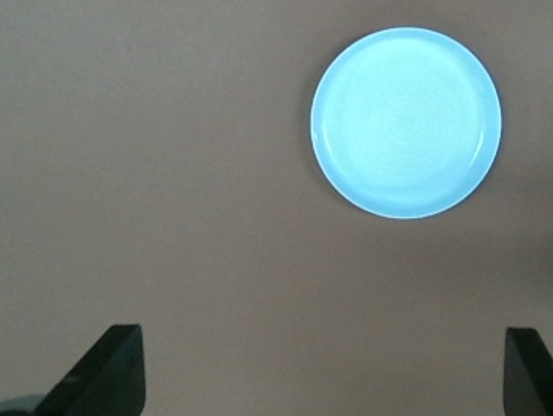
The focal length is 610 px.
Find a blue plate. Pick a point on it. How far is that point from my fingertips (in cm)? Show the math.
Where the fingertips would meet: pixel (323, 361), depth ≈ 16.4 cm
Blue plate: pixel (405, 108), depth ≈ 60.8 cm
Forward = object depth - fingertip depth = 60.8 - 16.4 = 44.4 cm
Right of the fingertips ≈ 5.3 cm
Down from the fingertips ≈ -8.4 cm
Distance = sqrt(forward^2 + right^2 + down^2) = sqrt(44.4^2 + 5.3^2 + (-8.4)^2) = 45.5 cm
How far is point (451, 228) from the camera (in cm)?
62.2
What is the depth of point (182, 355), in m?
0.614
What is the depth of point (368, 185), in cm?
60.9
